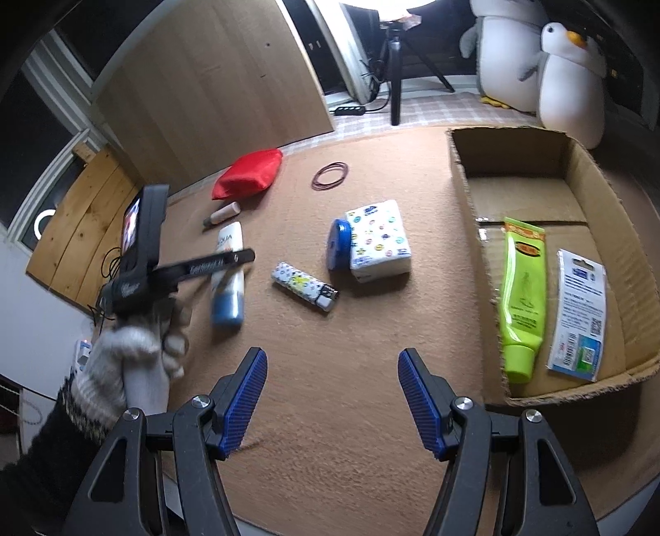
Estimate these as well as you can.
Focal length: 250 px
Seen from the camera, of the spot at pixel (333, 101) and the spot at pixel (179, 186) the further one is the spot at pixel (179, 186).
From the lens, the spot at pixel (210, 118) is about 396mm away.
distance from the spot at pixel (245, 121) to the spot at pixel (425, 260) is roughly 432mm
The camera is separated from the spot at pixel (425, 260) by 228mm.
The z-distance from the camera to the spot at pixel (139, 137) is 425mm.
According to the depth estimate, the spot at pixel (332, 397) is 201mm from the camera.
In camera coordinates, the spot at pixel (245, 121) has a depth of 403mm.
